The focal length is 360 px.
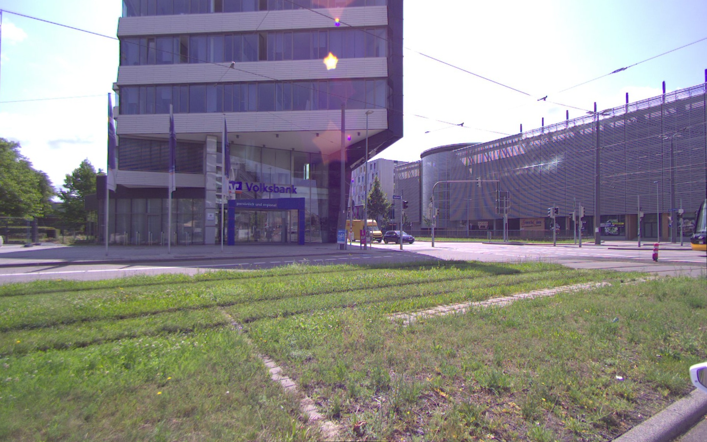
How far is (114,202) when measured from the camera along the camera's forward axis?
30715mm

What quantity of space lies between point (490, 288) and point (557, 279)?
2.72 metres

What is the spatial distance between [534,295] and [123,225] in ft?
110

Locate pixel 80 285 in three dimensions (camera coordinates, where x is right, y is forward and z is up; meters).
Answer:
(-6.37, 8.38, -1.36)

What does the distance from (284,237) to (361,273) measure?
28.4m

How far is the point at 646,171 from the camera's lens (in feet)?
202

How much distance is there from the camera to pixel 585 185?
70.5m

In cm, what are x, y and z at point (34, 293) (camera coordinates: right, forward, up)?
(-655, 738, -136)

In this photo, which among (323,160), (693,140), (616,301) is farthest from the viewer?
(693,140)

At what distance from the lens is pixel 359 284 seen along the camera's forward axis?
28.1ft

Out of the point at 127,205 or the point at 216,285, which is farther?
the point at 127,205

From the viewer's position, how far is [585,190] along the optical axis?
70.3 m

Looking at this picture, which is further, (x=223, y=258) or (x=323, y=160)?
(x=323, y=160)

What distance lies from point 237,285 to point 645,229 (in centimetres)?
7739

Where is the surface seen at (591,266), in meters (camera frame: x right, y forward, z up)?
(8.27, 12.74, -1.44)

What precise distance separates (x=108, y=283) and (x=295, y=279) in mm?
4517

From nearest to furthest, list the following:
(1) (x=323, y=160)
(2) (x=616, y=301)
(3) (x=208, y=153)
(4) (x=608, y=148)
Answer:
1. (2) (x=616, y=301)
2. (3) (x=208, y=153)
3. (1) (x=323, y=160)
4. (4) (x=608, y=148)

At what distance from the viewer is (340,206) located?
74.9 feet

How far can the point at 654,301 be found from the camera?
679 cm

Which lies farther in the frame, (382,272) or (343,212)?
(343,212)

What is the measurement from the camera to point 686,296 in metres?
6.67

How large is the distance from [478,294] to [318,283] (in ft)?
11.6

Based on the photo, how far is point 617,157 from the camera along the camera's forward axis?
7338cm
